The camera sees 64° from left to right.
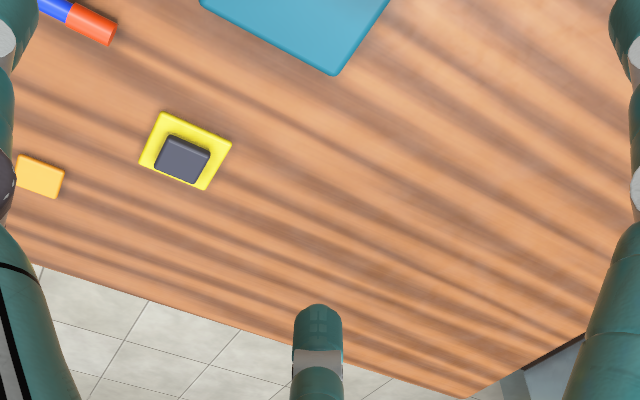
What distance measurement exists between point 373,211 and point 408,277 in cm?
14.0

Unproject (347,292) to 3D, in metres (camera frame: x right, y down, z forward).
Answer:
(0.039, 0.132, 0.729)

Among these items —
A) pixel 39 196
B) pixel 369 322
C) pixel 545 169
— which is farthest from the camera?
pixel 369 322

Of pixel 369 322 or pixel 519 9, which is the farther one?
pixel 369 322

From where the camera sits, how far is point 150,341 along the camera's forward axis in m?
2.24

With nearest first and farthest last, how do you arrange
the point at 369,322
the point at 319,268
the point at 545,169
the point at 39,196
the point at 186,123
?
1. the point at 186,123
2. the point at 545,169
3. the point at 39,196
4. the point at 319,268
5. the point at 369,322

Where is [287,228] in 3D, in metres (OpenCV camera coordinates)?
(-0.041, 0.036, 0.638)

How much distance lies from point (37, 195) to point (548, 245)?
63.3 cm

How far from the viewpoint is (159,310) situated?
2070 millimetres

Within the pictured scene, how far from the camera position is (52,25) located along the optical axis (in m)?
0.46

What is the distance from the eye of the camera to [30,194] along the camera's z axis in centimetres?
60.3

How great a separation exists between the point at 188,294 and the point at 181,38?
399mm

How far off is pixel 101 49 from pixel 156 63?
50mm

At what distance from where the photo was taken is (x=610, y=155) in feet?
1.81

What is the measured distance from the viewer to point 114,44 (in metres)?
0.47

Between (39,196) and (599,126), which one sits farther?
(39,196)

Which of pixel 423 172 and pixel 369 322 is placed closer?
pixel 423 172

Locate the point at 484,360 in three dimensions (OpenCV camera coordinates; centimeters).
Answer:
(27.6, 26.9, 85.6)

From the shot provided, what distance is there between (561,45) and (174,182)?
1.391 feet

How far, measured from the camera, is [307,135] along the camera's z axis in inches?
21.19

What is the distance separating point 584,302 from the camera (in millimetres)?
738

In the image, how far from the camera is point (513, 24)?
0.45 meters

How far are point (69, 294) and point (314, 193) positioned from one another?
5.753 feet
